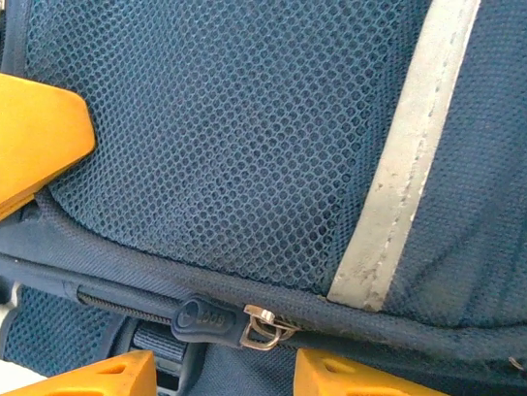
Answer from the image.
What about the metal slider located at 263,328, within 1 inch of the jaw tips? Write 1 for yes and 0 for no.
1
